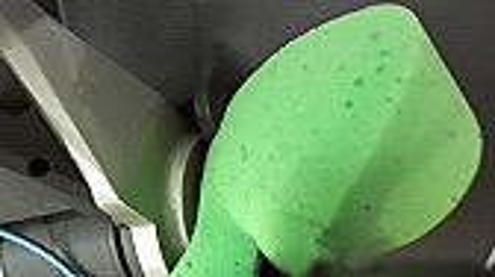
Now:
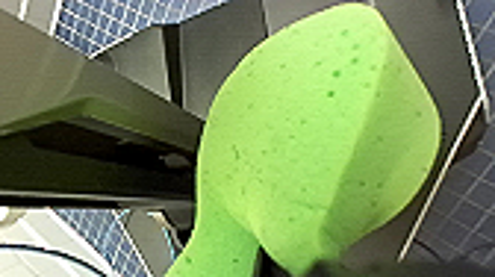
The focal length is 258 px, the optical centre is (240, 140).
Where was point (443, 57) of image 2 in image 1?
out of view
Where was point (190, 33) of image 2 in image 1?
out of view
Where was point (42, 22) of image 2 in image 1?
out of view
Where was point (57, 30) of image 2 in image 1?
out of view
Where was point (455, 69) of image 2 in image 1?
out of view
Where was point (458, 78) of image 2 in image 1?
out of view
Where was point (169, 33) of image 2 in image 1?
out of view
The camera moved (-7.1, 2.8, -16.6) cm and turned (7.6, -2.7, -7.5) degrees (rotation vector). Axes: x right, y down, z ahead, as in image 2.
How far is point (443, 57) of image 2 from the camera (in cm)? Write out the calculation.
Match in image 1: out of view, so can't triangulate
Depth by eye ≈ 30.9 cm
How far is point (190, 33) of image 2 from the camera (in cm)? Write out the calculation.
Match in image 1: out of view, so can't triangulate
Depth by eye ≈ 50.9 cm
